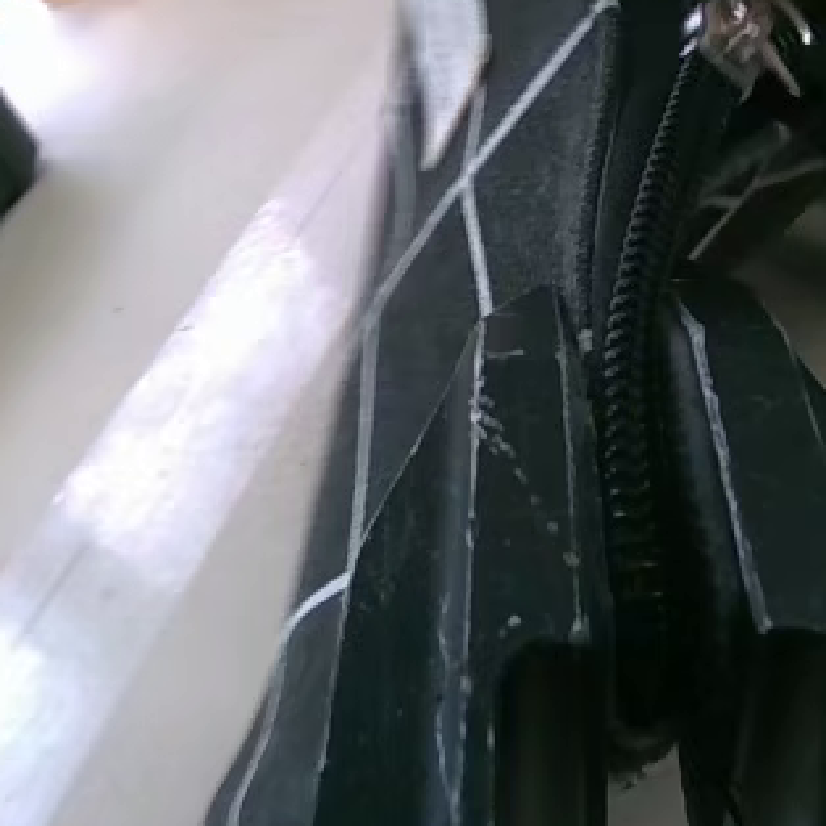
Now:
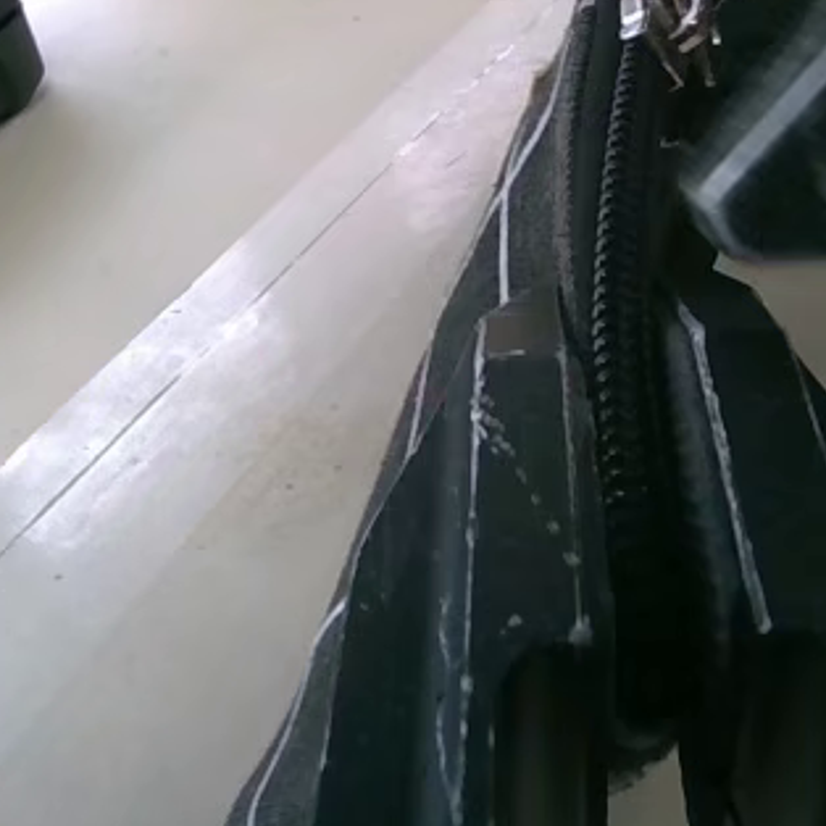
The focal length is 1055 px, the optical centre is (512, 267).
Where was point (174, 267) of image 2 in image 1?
[177, 289]
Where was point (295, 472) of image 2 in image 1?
[307, 444]
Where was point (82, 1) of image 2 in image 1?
[72, 79]
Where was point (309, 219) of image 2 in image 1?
[292, 212]
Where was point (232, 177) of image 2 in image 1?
[220, 195]
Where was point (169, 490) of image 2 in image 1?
[195, 491]
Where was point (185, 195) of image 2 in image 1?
[180, 223]
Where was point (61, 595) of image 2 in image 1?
[110, 609]
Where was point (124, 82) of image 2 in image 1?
[115, 139]
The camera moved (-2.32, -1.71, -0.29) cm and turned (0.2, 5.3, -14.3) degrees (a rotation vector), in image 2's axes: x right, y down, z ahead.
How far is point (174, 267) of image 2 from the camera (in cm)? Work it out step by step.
In image 1: (177, 289)
Lens distortion: small
Corrected for the turn = (177, 289) rotated by (-0.2, -5.3, 14.3) degrees = (72, 195)
Parallax in x = 72 − 174 = -102 px
Pixels from centre = 72 − 512 = -440 px
Depth = (focal length × move right − pixels from centre × move ahead) / parallax = (1055 × (-2.32) − (-440) × (-0.29)) / (-102) = (-2447.6 − 127.6) / (-102) = -2575.2 / (-102) = 25.2 cm
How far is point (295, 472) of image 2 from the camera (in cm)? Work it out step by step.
In image 1: (307, 444)
Lens distortion: small
Corrected for the turn = (307, 444) rotated by (-0.2, -5.3, 14.3) degrees = (165, 382)
Parallax in x = 165 − 295 = -130 px
Pixels from centre = 165 − 512 = -347 px
Depth = (focal length × move right − pixels from centre × move ahead) / parallax = (1055 × (-2.32) − (-347) × (-0.29)) / (-130) = (-2447.6 − 100.63) / (-130) = -2548.23 / (-130) = 19.6 cm
